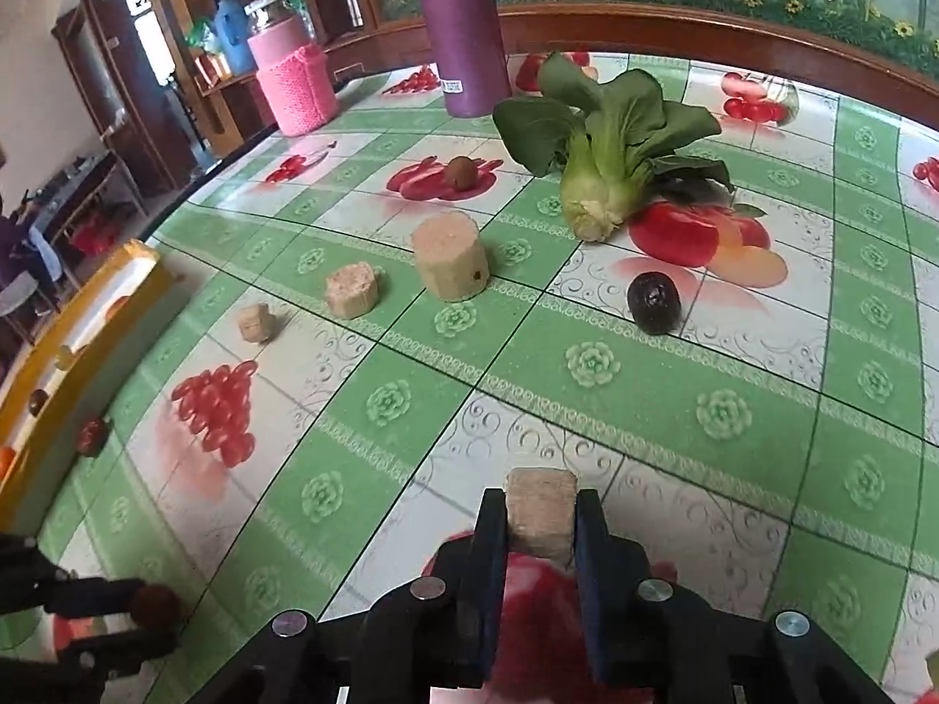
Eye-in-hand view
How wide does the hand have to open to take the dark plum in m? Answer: 0.022 metres.
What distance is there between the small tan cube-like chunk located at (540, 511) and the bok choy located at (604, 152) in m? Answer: 0.187 metres.
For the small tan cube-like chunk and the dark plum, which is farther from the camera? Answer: The dark plum.
